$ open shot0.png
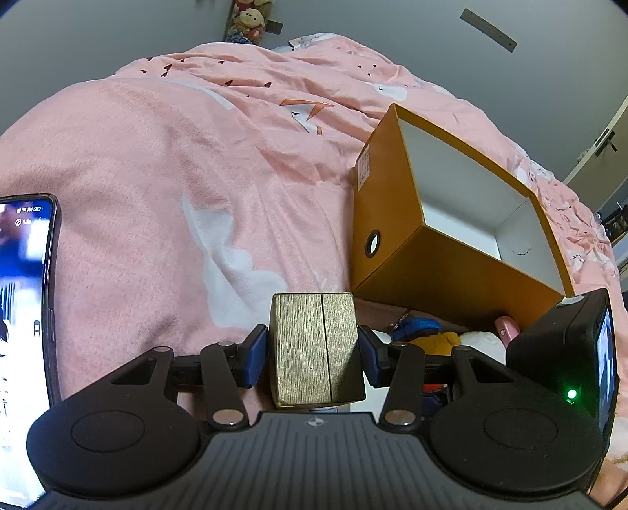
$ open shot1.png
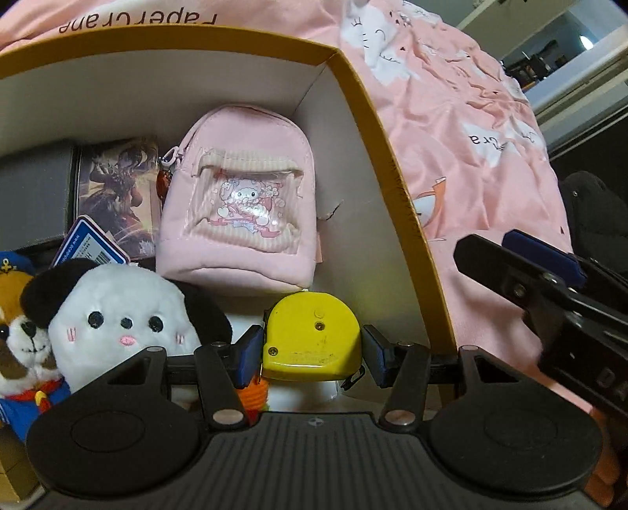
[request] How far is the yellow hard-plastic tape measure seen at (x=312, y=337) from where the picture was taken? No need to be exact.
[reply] It's about 5 inches away.
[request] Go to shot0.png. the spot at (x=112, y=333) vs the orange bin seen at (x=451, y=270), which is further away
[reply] Looks like the orange bin seen at (x=451, y=270).
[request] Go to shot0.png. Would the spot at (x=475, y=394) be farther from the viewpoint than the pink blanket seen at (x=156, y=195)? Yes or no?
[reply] No
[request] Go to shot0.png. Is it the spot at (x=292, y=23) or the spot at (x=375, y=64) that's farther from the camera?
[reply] The spot at (x=292, y=23) is more distant.
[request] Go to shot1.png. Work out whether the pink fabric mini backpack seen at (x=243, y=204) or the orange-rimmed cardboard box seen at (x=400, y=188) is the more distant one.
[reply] Looks like the pink fabric mini backpack.
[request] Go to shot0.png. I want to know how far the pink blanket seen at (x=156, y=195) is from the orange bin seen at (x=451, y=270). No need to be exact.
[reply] ~9 inches
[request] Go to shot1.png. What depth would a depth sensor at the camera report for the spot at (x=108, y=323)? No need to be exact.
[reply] Looks like 4 inches.
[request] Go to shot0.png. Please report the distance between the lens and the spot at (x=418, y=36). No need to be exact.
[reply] Its depth is about 55 inches.
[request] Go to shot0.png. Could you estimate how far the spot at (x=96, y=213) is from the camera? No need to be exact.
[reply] 4 inches.
